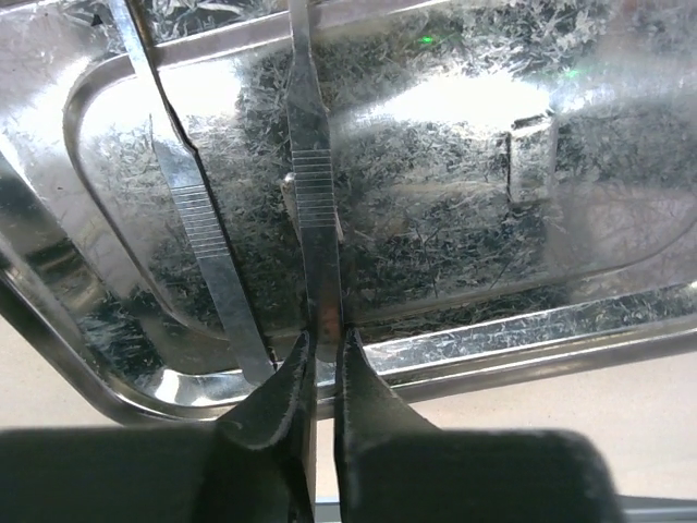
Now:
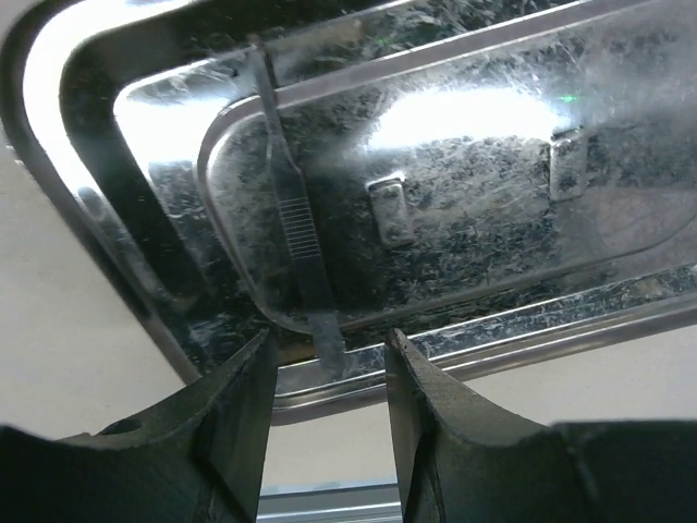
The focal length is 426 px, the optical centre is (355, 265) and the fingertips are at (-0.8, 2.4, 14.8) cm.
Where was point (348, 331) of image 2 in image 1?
[273, 340]
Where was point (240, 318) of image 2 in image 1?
[146, 320]
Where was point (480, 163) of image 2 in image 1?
[422, 153]
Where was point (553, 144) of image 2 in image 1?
[514, 134]
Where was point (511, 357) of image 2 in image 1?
[463, 379]
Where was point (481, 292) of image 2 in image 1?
[429, 305]
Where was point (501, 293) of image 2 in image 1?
[454, 307]
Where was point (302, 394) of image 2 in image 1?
[217, 406]
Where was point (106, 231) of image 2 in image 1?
out of view
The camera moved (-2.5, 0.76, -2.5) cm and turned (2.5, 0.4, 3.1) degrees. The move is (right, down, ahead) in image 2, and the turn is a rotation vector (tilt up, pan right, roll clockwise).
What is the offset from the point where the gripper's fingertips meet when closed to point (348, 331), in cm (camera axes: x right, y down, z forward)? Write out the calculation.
Same point in image 1: (273, 340)
Lens distortion: small
Corrected for the turn = (273, 340) rotated by (-2.5, -0.4, -3.1) degrees = (274, 364)
Parallax in x = 274 - 348 = -74 px
Pixels from centre = 274 - 355 = -81 px
Depth = (focal length × move right - pixels from centre × move ahead) / parallax = (426 × (-2.5) - (-81) × (-2.5)) / (-74) = (-1065 - 202.5) / (-74) = -1267.5 / (-74) = 17.1 cm
Right of the camera = (x - centre x) × depth / focal length = (348 - 355) × 17.1 / 426 = -0.3 cm
Down from the camera = (y - centre y) × depth / focal length = (331 - 265) × 17.1 / 426 = 2.6 cm
Offset = (right, down, depth) - fingertips = (-0.3, 2.6, 17.1) - (-0.8, 2.4, 14.8) = (0.5, 0.2, 2.3) cm
Between the fingers? maybe
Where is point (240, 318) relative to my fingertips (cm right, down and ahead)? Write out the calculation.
Same point in image 1: (146, 320)
Lens distortion: small
Corrected for the turn = (146, 320) rotated by (-2.5, -0.4, -3.1) degrees = (145, 351)
Parallax in x = 145 - 240 = -95 px
Pixels from centre = 145 - 355 = -210 px
Depth = (focal length × move right - pixels from centre × move ahead) / parallax = (426 × (-2.5) - (-210) × (-2.5)) / (-95) = (-1065 - 525) / (-95) = -1590 / (-95) = 16.7 cm
Right of the camera = (x - centre x) × depth / focal length = (240 - 355) × 16.7 / 426 = -4.5 cm
Down from the camera = (y - centre y) × depth / focal length = (318 - 265) × 16.7 / 426 = 2.1 cm
Offset = (right, down, depth) - fingertips = (-4.5, 2.1, 16.7) - (-0.8, 2.4, 14.8) = (-3.7, -0.3, 1.9) cm
Between the fingers? maybe
